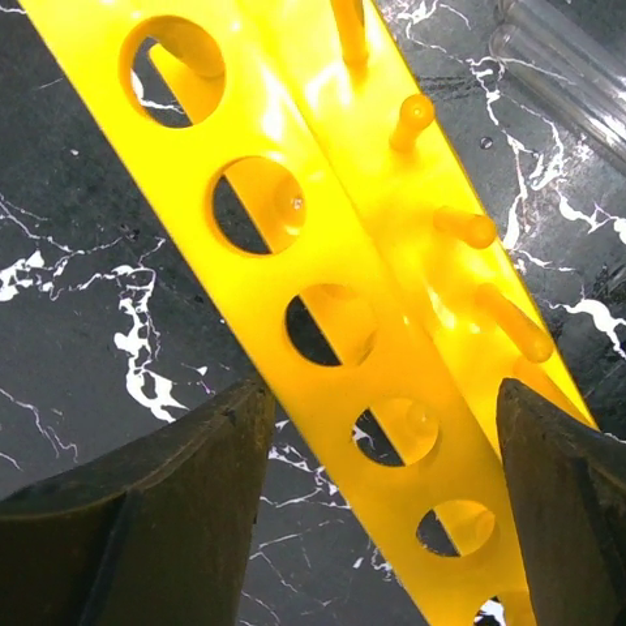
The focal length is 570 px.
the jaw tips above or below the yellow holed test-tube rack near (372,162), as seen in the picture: below
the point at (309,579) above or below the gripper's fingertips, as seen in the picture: below
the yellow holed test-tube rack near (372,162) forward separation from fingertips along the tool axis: 1.6 in
